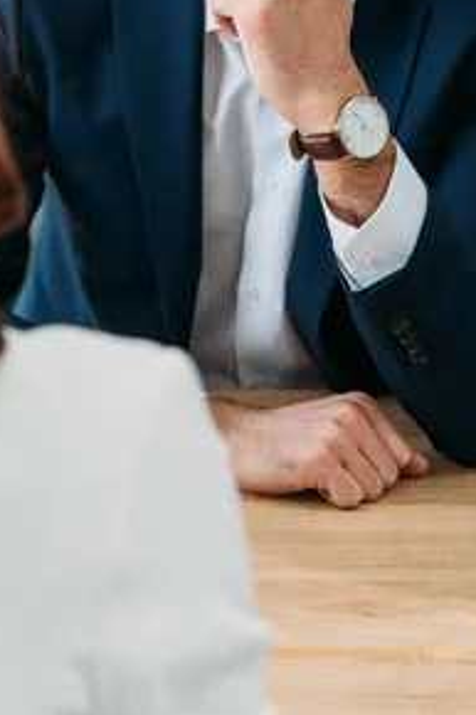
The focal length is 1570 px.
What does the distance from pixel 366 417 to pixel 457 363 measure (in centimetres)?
9

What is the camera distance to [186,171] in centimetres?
154

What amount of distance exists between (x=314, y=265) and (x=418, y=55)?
0.75 ft

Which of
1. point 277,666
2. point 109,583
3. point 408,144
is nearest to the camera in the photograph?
point 109,583

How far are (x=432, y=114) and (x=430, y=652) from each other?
0.62 metres

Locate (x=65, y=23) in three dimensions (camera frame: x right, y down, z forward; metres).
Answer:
(-0.17, -0.33, 1.53)

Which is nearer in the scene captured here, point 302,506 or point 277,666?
point 277,666

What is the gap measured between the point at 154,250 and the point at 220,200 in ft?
0.33

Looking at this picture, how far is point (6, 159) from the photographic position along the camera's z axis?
2.22ft

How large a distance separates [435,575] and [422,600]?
4 cm

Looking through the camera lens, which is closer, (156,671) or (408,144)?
(156,671)

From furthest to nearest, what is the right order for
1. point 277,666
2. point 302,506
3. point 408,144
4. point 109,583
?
point 408,144 → point 302,506 → point 277,666 → point 109,583

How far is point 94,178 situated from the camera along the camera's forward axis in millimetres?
1544

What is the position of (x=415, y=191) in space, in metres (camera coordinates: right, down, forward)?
(0.15, -0.14, 1.34)

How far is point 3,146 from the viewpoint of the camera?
26.5 inches

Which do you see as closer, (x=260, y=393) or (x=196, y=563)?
(x=196, y=563)

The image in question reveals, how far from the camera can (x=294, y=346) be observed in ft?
5.36

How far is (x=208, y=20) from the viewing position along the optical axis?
1574mm

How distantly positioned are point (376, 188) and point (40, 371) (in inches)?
29.9

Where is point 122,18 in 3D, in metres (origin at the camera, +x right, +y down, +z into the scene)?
(-0.11, -0.34, 1.53)

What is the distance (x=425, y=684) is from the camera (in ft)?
3.40

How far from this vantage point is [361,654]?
1.06m

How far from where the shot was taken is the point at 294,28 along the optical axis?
1.42 meters
